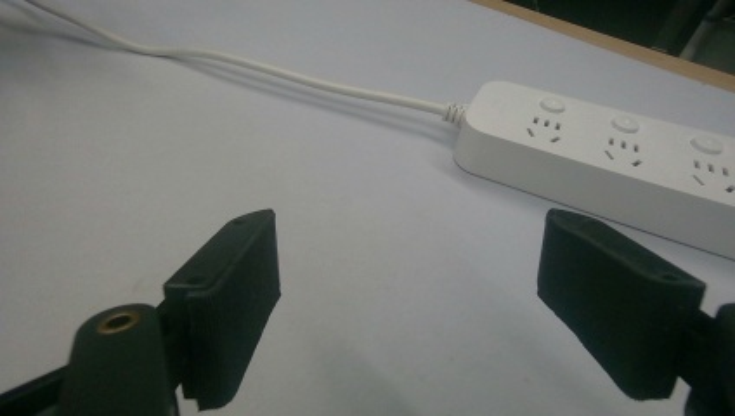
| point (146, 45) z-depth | 32.3 cm. |
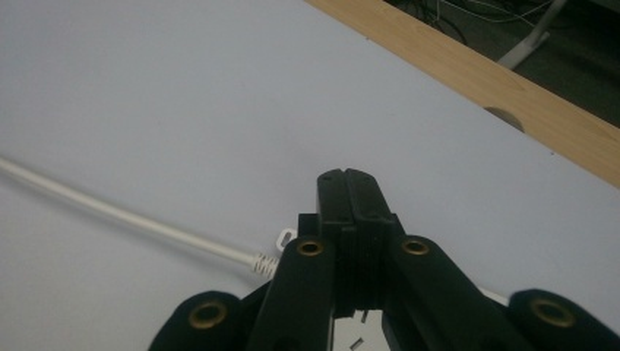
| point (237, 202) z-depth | 22.6 cm. |
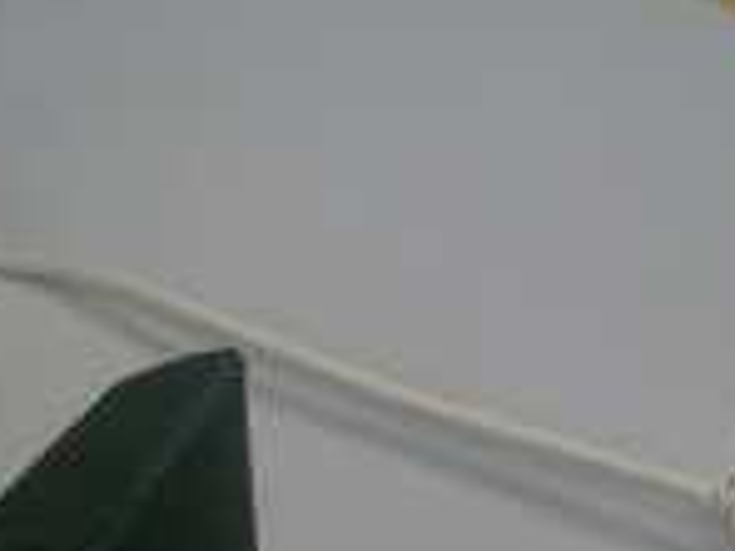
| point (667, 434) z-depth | 30.4 cm. |
